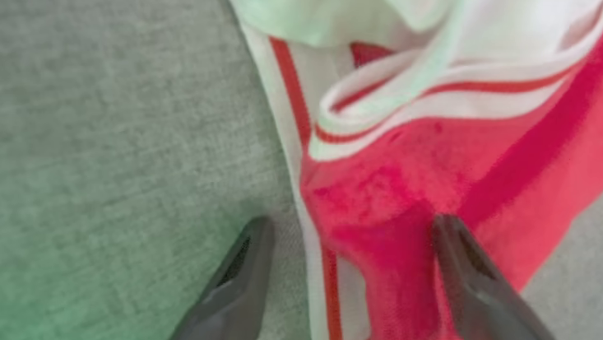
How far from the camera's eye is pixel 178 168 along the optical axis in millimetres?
91

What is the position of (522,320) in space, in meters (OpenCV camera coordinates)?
(0.038, 0.026, 0.066)

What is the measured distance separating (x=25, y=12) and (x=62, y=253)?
4.7 cm

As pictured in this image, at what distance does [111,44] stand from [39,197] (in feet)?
0.109

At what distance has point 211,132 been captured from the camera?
0.301ft

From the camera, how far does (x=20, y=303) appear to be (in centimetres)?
8.7

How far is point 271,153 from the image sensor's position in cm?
9.6

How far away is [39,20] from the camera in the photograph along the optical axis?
82mm

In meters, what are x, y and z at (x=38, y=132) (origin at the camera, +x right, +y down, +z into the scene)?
(-0.050, -0.007, 0.084)

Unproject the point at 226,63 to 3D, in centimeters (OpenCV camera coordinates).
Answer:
(-1.6, -2.3, 9.1)

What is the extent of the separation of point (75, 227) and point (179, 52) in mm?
41

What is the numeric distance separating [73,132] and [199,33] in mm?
32

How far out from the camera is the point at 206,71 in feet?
0.295

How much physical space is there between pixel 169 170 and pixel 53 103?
2.4 centimetres

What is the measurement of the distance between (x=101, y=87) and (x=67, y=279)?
0.129 ft

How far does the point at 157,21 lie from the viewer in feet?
0.284

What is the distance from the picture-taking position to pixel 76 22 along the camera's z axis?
0.273ft

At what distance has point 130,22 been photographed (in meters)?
0.085
